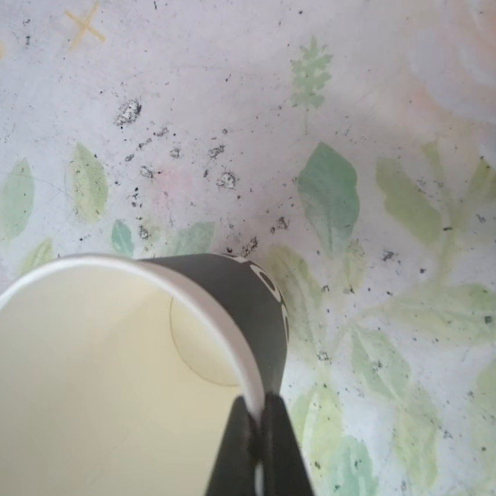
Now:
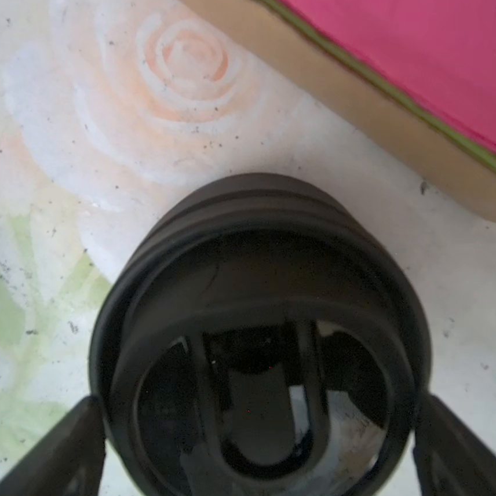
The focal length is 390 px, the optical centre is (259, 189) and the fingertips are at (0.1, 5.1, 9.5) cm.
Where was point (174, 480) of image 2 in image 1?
out of view
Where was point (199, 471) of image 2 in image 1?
out of view
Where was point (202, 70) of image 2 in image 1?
out of view
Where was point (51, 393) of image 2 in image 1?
[469, 276]
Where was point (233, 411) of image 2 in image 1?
out of view
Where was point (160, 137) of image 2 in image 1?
out of view
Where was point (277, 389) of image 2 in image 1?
out of view
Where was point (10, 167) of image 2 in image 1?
[418, 110]
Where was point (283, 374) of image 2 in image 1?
out of view
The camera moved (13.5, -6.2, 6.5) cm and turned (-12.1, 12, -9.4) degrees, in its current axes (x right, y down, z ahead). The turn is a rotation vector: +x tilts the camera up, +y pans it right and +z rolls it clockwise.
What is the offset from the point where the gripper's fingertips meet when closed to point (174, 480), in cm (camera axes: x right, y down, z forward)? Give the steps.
Match in image 1: out of view, so can't triangulate
Depth: about 9.6 cm
Right of the camera: about -2.1 cm
Down from the camera: about 6.7 cm
Offset = (right, down, depth) - fingertips = (-2.1, 6.7, 9.6) - (0.1, 5.1, 9.5) = (-2.2, 1.6, 0.1) cm
Between the fingers? maybe
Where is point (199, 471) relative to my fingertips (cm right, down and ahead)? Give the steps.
Match in image 1: out of view, so can't triangulate
Depth: about 9.5 cm
Right of the camera: about -1.5 cm
Down from the camera: about 6.4 cm
Offset = (right, down, depth) - fingertips = (-1.5, 6.4, 9.5) - (0.1, 5.1, 9.5) = (-1.6, 1.3, 0.0) cm
Between the fingers? maybe
